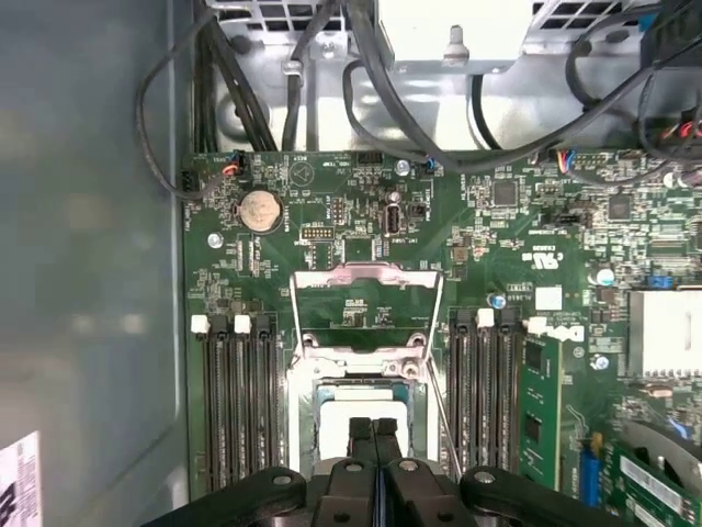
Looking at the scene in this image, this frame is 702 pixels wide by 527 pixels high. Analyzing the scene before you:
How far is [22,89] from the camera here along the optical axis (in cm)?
11.3

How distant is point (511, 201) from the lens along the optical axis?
0.218 metres

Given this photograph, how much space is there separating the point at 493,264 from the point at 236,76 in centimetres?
16.2

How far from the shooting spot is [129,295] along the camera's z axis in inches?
6.76

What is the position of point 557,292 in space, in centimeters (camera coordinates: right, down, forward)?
(10.6, 1.2, 21.9)

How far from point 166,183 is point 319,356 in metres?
0.107

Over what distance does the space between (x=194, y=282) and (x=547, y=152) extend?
0.188 meters

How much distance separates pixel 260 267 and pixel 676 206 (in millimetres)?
212

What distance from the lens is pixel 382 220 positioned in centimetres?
21.8

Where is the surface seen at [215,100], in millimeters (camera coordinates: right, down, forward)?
(-71, -90, 233)

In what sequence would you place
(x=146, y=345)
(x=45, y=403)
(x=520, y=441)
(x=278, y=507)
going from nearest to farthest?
(x=278, y=507), (x=45, y=403), (x=146, y=345), (x=520, y=441)

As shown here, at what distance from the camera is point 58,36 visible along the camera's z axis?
0.420ft

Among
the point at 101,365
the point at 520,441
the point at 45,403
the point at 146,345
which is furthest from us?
the point at 520,441

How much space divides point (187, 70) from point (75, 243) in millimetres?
128

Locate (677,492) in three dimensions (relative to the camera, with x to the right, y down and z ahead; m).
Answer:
(0.124, 0.084, 0.162)

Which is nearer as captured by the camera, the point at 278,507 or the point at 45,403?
the point at 278,507

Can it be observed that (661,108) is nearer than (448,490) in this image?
No

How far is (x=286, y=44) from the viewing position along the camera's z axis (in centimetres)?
23.1

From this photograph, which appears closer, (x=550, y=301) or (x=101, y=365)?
(x=101, y=365)

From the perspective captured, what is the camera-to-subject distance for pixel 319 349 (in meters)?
0.216

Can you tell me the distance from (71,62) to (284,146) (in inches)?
4.21

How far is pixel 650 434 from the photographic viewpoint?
180 mm

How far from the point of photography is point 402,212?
0.715ft
